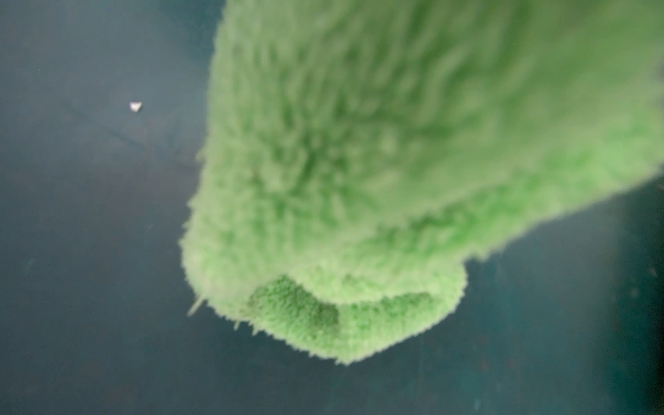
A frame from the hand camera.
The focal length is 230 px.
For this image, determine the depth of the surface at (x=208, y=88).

4.1 inches.

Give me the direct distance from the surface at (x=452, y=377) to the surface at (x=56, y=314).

5.2 inches.

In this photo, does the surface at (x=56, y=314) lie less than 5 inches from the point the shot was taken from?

Yes.

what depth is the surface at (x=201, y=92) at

4.2 inches.

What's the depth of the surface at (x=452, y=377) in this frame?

3.0 inches.

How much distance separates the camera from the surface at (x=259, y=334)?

3.0 inches.

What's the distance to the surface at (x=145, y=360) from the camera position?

2.9 inches.

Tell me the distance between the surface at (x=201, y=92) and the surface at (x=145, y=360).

4.0 inches.

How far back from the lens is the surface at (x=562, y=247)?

3.6 inches.

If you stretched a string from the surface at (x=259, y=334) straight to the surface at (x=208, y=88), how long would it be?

3.9 inches.

